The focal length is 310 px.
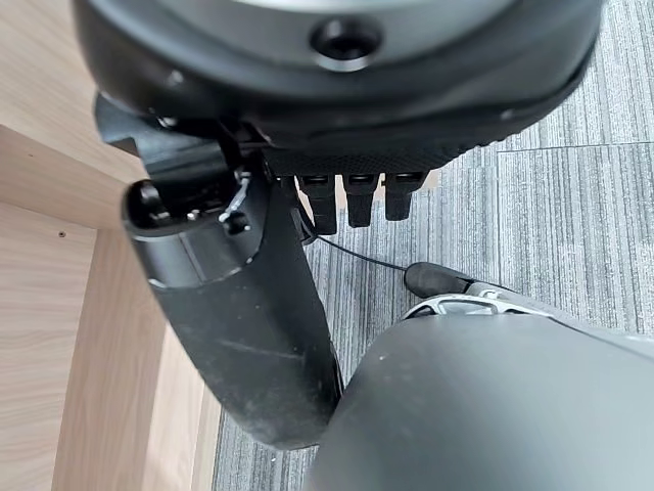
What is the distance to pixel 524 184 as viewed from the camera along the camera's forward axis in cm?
56.6

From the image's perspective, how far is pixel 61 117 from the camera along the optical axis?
0.272 m

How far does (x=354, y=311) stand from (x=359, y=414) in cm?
50.4

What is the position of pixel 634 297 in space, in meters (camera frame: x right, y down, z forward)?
(0.496, 0.067, 0.495)

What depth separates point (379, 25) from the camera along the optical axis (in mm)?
39

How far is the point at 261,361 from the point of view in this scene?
7.3 centimetres

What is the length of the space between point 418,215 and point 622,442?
54.9cm

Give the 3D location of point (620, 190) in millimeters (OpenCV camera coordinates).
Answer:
(507, -112, 530)

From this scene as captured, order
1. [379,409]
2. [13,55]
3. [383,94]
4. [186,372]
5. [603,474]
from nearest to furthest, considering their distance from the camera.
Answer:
1. [383,94]
2. [603,474]
3. [379,409]
4. [13,55]
5. [186,372]

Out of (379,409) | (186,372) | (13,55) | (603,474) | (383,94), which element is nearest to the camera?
(383,94)

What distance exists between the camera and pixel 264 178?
6.1cm

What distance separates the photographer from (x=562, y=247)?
535mm

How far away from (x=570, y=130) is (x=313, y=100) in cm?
72.0

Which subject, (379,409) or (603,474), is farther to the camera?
(379,409)

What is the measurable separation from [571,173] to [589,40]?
65.8 centimetres

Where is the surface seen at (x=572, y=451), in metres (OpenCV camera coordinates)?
(0.060, 0.048, 0.075)

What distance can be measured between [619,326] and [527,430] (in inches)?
23.31

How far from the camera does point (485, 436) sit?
8.2 cm

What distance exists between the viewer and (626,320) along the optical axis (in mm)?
494

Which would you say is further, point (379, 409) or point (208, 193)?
point (379, 409)

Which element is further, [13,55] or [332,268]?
[332,268]

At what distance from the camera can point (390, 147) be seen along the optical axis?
5.9 centimetres

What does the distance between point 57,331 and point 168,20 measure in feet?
2.455
